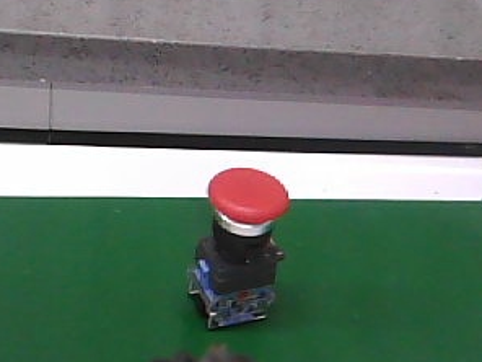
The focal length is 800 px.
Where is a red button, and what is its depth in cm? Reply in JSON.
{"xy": [248, 196], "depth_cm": 35.8}
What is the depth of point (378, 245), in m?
0.463
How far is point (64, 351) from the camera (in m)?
0.375
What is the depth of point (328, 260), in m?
0.448
